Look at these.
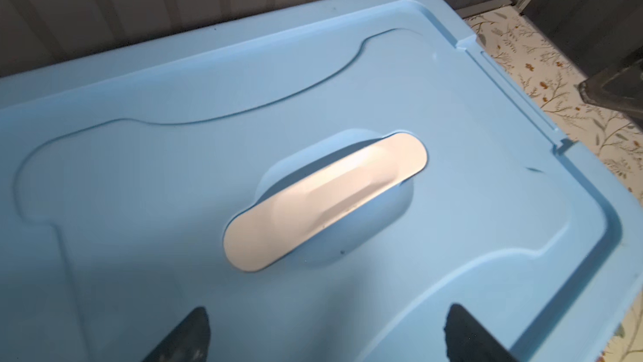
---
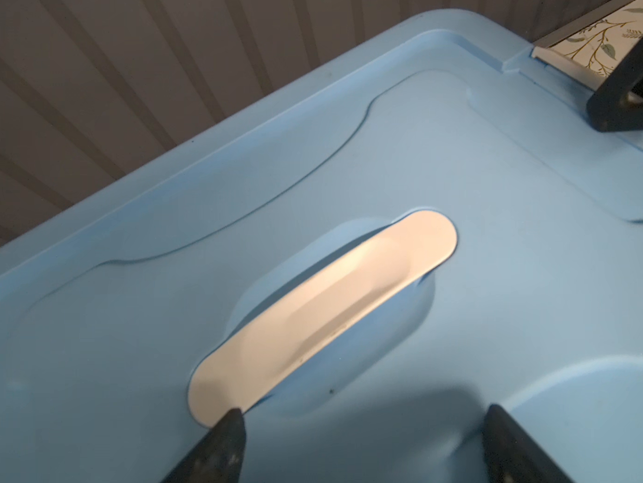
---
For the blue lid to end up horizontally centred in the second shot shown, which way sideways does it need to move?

Left.

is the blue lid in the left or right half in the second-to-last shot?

Left.

